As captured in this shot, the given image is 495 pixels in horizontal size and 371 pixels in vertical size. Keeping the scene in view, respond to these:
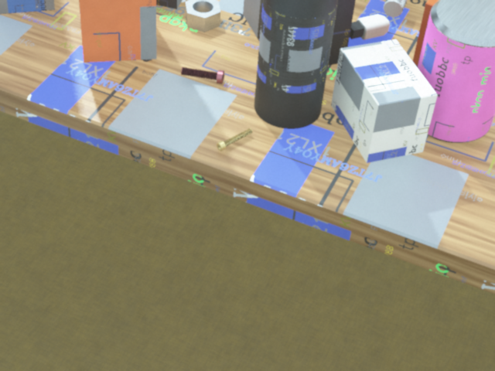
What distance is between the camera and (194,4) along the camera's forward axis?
940 mm

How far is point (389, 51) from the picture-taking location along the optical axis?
823mm

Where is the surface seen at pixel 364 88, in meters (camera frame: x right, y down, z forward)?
(0.095, -0.079, 0.790)

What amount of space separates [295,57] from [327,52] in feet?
0.105

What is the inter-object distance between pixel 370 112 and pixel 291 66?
75 mm

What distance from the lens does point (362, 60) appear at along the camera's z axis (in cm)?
81.1

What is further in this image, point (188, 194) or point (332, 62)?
point (188, 194)

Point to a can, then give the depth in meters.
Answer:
[460,68], 0.783 meters

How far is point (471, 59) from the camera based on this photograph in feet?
2.539

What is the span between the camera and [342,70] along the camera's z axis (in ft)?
2.714

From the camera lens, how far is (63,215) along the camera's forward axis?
1857 millimetres

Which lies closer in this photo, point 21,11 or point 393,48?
point 393,48

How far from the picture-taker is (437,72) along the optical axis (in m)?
0.798

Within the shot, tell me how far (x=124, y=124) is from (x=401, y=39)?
0.962 feet

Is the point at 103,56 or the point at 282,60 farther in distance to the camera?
the point at 103,56

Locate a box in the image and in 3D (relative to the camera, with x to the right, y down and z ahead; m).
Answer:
(383, 100), at (0.108, -0.068, 0.775)

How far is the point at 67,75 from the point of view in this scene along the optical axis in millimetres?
875

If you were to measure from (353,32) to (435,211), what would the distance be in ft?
0.754

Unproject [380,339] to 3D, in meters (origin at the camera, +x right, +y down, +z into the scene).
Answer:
(0.231, 0.269, 1.693)
